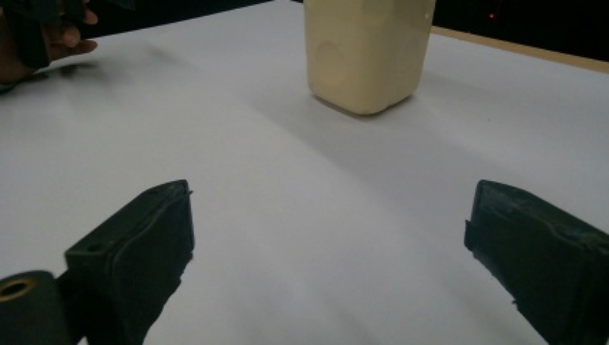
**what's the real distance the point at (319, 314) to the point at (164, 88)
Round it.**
0.29 meters

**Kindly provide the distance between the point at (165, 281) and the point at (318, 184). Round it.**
0.13 meters

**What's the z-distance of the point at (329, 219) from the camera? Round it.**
0.18 meters

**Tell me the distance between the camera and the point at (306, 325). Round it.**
0.13 meters

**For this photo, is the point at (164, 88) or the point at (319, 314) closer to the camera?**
the point at (319, 314)

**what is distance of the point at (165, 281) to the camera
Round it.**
0.08 meters

